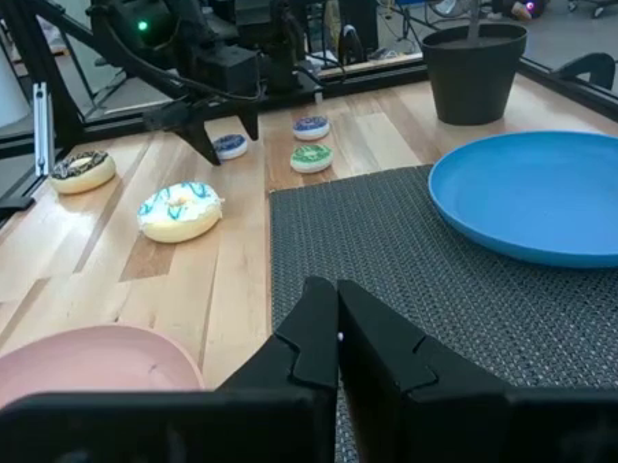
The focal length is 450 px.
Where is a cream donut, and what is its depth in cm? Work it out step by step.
Pixel: (178, 211)
Endpoints: (139, 226), (220, 199)
Apparent size = sqrt((220 - 139)^2 + (226 - 199)^2) = 85 px
True size ≈ 8.1 cm
Depth = focal length * true size / apparent size = 450 * 8.1 / 85 = 42.9 cm
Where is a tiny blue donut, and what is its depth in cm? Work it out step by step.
Pixel: (310, 126)
Endpoints: (293, 128), (329, 128)
Apparent size = 329 - 293 = 36 px
True size ≈ 4.8 cm
Depth = focal length * true size / apparent size = 450 * 4.8 / 36 = 60.0 cm
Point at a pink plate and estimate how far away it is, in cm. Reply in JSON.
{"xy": [100, 358], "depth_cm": 30.3}
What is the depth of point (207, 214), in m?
0.428
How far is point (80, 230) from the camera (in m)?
0.492
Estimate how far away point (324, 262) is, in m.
0.373
